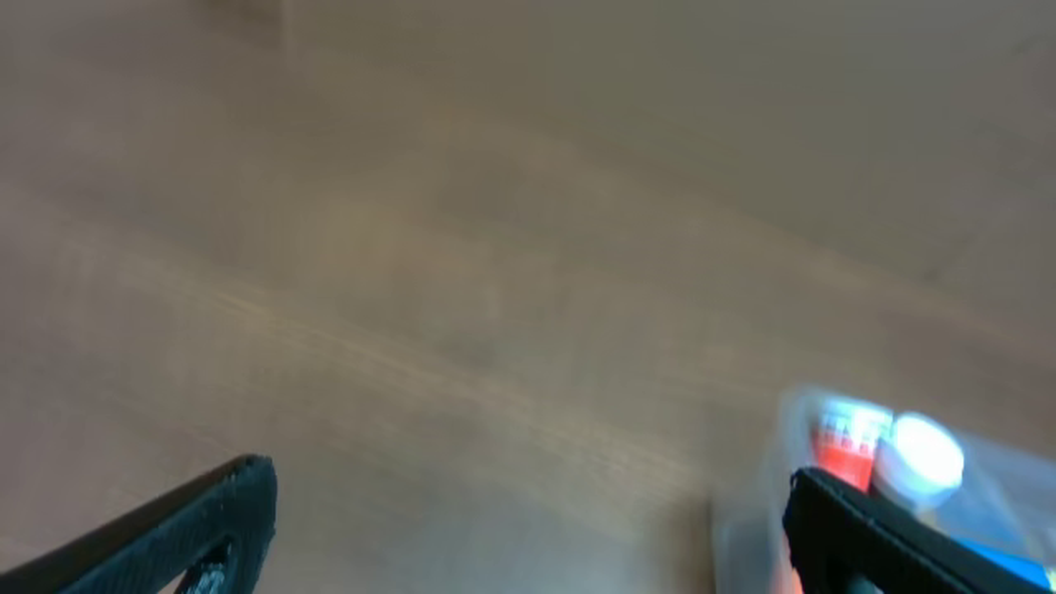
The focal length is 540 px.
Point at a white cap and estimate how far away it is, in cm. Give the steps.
Location: (918, 469)
Edges: (884, 439), (954, 491)
Size in pixels = √((954 − 884)² + (491 − 439)²) = 87 px
Real size ≈ 3.7 cm
Distance = focal length × real size / size in pixels = 540 × 3.7 / 87 = 23.0 cm
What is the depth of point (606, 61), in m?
0.563
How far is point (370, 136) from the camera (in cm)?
49.3
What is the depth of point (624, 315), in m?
0.410
